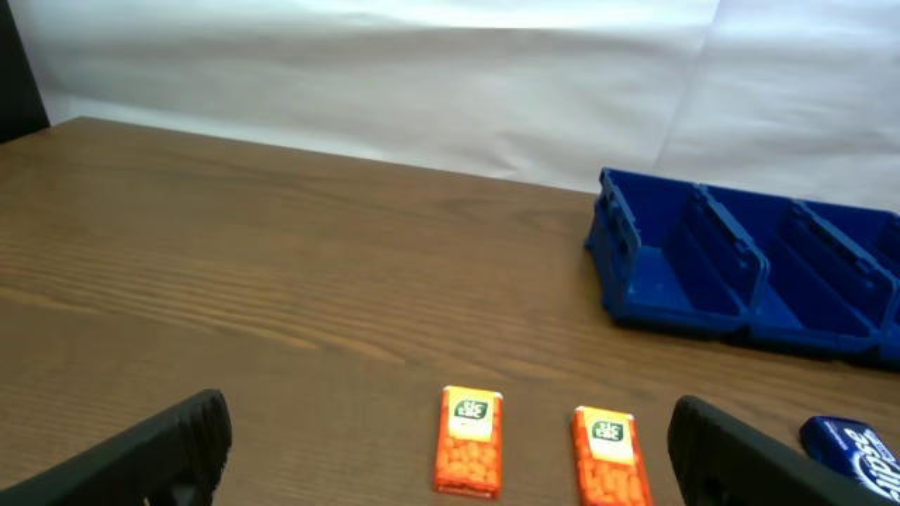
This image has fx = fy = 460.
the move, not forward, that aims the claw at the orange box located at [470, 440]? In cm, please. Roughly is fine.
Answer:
Right 1 cm, then down 14 cm
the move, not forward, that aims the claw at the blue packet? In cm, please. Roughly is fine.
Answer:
Right 24 cm, then down 15 cm
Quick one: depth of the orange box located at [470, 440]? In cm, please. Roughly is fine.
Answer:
26 cm
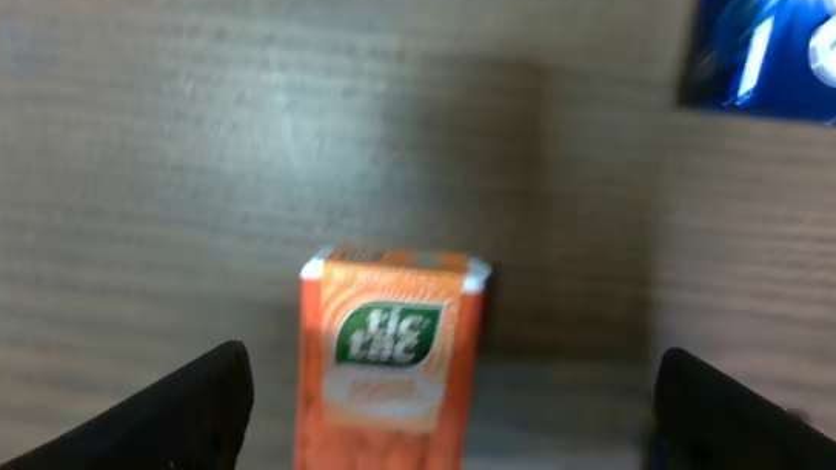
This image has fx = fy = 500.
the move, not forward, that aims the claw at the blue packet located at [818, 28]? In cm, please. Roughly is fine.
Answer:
Right 7 cm, then up 6 cm
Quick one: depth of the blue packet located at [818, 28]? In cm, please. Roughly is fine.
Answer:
10 cm
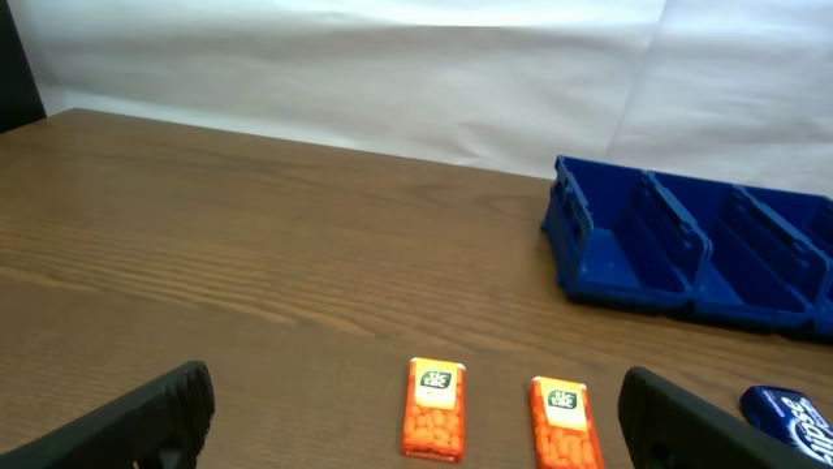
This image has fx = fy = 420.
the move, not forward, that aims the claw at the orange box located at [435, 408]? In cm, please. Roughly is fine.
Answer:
Right 1 cm, then down 14 cm
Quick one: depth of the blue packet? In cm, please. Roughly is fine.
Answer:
28 cm
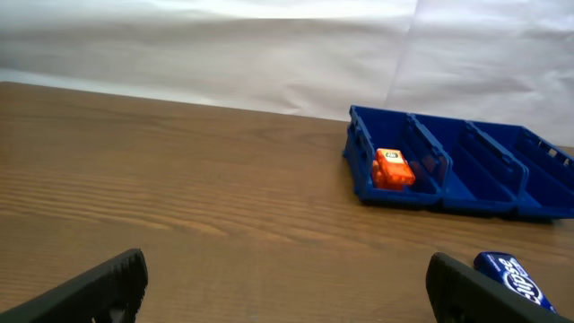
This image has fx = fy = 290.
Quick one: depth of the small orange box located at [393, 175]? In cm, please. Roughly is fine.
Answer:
38 cm
